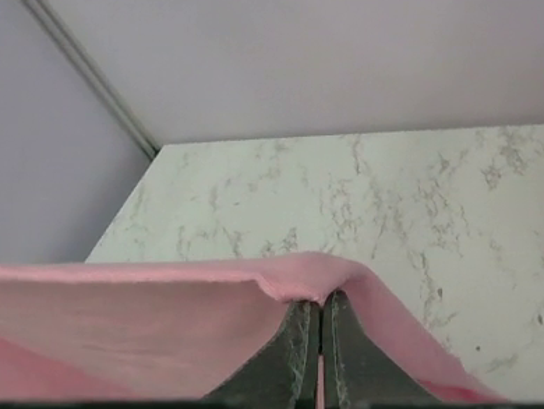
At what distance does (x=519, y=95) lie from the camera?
2.622ft

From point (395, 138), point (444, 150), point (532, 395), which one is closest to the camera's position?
point (532, 395)

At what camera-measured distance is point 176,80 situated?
3.531 ft

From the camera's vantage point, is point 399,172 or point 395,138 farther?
point 395,138

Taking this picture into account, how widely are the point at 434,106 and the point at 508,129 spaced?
12.4cm

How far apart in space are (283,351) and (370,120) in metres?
0.90

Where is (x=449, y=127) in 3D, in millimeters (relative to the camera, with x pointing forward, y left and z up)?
(895, -298, 129)

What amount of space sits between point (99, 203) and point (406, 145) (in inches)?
25.78

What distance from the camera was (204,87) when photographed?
106.3cm

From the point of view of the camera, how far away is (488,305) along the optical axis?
64.8cm

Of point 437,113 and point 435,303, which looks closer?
point 435,303

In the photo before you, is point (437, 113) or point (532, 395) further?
point (437, 113)

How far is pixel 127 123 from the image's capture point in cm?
121.8

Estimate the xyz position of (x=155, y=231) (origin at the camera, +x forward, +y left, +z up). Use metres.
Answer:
(1.048, 0.216, -0.050)

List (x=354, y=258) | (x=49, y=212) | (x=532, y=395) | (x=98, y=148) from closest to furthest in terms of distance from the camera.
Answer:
(x=532, y=395) → (x=354, y=258) → (x=49, y=212) → (x=98, y=148)

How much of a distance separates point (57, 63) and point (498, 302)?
0.91 metres

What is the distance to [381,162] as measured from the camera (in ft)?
2.98

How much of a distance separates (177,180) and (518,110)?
25.86 inches

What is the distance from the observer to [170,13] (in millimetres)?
951

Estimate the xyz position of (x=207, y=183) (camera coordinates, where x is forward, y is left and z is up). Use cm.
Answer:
(108.3, 12.4, 4.0)

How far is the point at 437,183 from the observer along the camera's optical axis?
821mm

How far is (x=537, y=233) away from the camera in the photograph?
685 mm

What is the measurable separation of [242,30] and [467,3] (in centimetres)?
36.9
